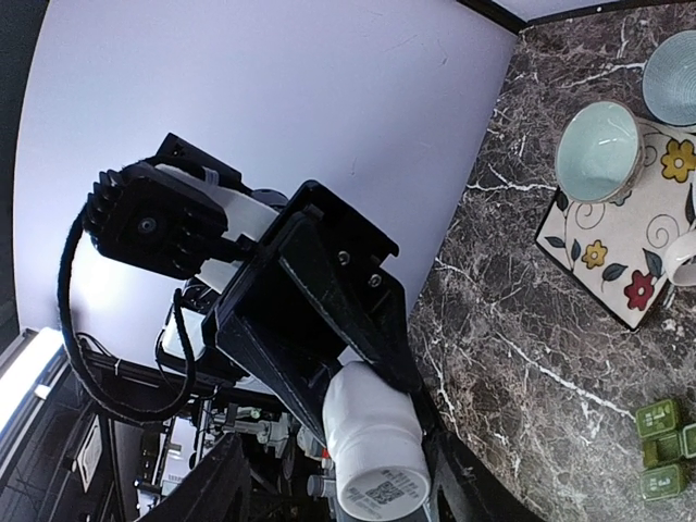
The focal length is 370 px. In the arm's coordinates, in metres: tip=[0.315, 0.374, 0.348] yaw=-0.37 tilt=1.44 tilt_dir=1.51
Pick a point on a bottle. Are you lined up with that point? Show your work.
Bottle: pixel (375, 436)
Going straight down, the gripper lands at: (349, 452)
Gap right in the picture: about 0.005 m
Gap up in the picture: about 0.003 m
Picture right, in the arm's axes = (cos(yaw), sin(yaw)) = (cos(-0.37), sin(-0.37)) = (0.932, -0.362)
Picture up, in the arm's axes = (-sin(yaw), cos(yaw)) = (0.362, 0.932)
Move = gap right * picture right + gap up * picture up = 0.005 * (0.932, -0.362) + 0.003 * (0.362, 0.932) = (0.006, 0.001) m
New position = tip + move = (0.315, 0.374) + (0.006, 0.001) = (0.321, 0.375) m
Length of the move = sqrt(0.006^2 + 0.001^2) = 0.006 m
Lined up (within 0.02 m)? 0.006 < 0.02, so yes
